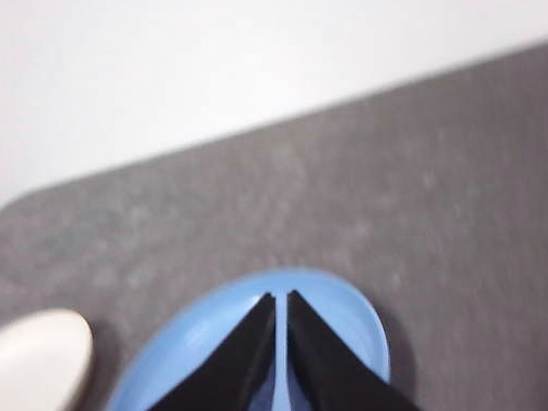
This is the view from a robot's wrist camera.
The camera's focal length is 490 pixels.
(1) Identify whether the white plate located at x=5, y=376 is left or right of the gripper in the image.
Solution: left
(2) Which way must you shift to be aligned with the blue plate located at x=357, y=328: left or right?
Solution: right
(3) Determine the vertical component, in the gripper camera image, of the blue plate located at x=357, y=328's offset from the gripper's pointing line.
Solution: 13.9 centimetres down
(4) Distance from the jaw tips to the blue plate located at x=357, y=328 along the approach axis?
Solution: 17.7 centimetres
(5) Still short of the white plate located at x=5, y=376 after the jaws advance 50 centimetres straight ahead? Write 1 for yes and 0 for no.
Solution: 0
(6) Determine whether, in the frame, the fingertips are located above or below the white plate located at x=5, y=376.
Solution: above
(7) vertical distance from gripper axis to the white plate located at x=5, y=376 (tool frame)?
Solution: 25.6 centimetres down
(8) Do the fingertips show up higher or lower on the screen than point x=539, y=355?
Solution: higher
